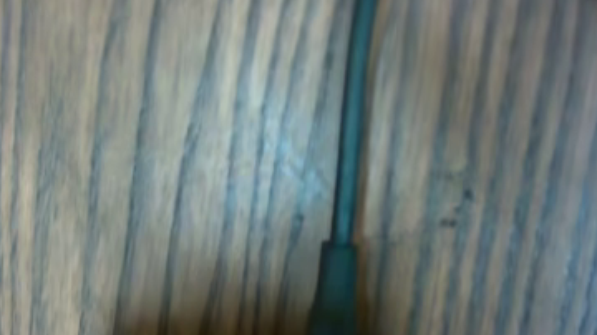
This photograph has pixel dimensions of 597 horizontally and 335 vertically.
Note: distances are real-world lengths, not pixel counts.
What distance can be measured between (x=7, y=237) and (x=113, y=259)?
28 mm

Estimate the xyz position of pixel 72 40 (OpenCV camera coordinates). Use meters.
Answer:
(-0.049, -0.028, 0.114)

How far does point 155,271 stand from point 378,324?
48 millimetres

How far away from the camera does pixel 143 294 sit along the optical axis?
4.50 inches

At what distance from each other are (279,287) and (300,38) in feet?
0.16

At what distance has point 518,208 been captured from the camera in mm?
102

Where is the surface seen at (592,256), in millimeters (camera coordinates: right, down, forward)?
(51, 16, 100)

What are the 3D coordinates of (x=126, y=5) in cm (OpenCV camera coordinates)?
(-3.6, -3.4, 11.2)

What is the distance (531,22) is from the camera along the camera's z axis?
0.10m

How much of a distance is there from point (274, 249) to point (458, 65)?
0.05 m

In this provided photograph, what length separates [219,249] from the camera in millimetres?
111

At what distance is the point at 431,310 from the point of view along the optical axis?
0.10m

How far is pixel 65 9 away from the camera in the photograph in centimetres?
11.4

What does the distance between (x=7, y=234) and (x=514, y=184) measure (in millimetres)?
109

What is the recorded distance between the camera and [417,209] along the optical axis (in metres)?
0.10

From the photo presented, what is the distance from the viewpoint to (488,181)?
0.10 m

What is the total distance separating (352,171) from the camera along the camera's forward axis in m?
0.10

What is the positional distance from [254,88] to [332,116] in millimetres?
16
